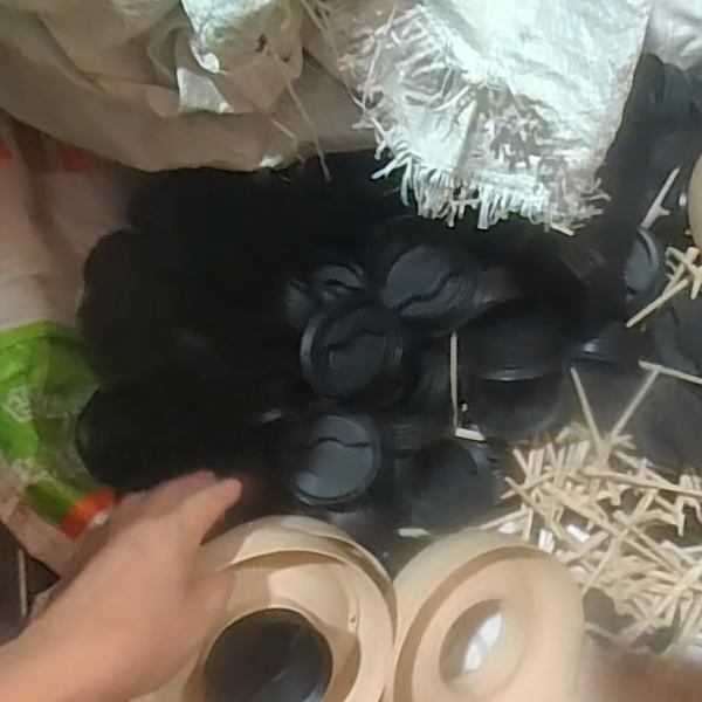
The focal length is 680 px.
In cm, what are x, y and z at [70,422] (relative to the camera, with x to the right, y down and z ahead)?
(-21.5, 5.5, 52.0)

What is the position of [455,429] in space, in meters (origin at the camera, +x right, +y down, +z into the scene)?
(0.082, 0.062, 0.529)

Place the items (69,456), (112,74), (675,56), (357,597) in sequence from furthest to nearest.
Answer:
(675,56) > (69,456) > (357,597) > (112,74)

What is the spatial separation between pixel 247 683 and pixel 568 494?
0.274 meters

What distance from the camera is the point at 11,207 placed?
0.464m

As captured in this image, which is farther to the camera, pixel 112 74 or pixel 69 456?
pixel 69 456

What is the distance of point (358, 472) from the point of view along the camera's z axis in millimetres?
496

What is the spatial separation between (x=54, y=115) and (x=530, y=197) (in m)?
0.310

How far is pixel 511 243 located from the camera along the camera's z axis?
1.643 feet

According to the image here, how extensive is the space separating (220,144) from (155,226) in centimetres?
12.8

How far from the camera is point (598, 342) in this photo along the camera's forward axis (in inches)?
20.65

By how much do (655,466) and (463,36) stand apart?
34.9cm

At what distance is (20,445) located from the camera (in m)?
0.416

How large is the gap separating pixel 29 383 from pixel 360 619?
0.271m

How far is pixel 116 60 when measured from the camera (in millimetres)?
367

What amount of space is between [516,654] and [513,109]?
0.375 metres

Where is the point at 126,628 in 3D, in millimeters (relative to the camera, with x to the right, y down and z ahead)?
(-96, 119, 290)

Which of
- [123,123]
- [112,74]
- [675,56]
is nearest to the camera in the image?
[112,74]

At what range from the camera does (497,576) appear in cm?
50.4

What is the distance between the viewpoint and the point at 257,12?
33.3cm

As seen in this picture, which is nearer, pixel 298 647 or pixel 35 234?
pixel 298 647

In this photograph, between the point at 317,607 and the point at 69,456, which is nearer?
the point at 317,607

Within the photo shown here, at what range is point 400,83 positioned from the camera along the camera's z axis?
397mm
